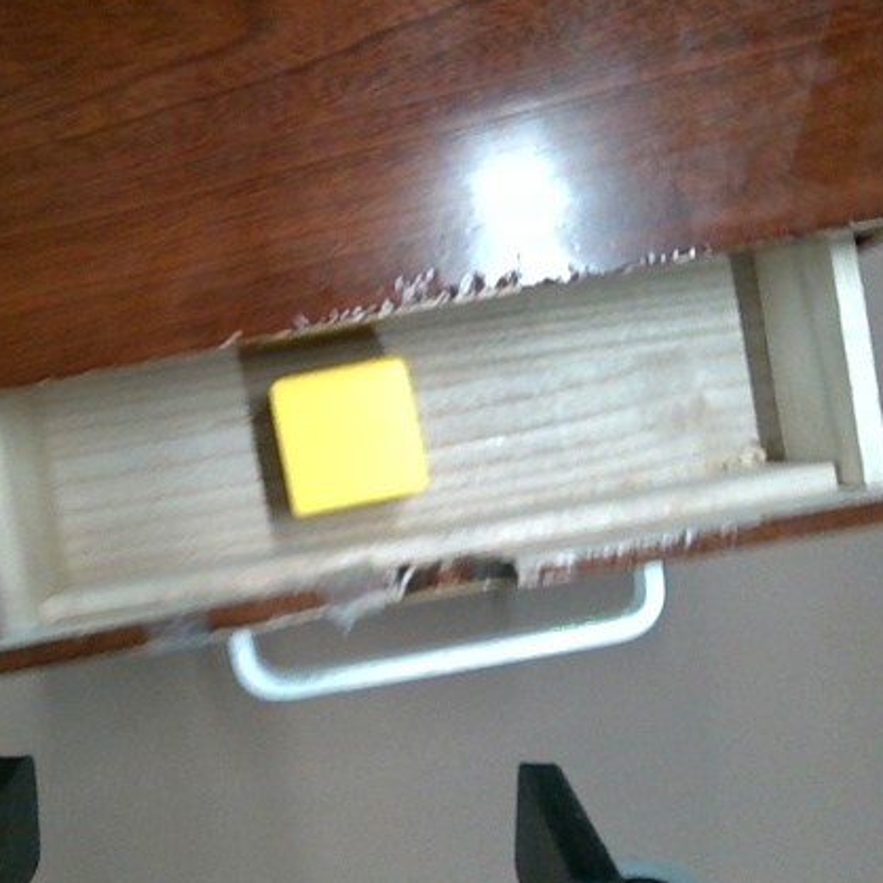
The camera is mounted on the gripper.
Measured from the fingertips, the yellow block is 0.151 metres away.
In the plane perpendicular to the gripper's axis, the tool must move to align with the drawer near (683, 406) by 0.155 metres right and 0.071 metres up.
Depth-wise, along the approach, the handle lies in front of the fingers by 0.144 metres.
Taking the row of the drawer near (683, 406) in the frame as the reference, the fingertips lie below it.
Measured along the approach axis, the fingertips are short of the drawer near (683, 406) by 0.182 metres.
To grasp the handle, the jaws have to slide left.
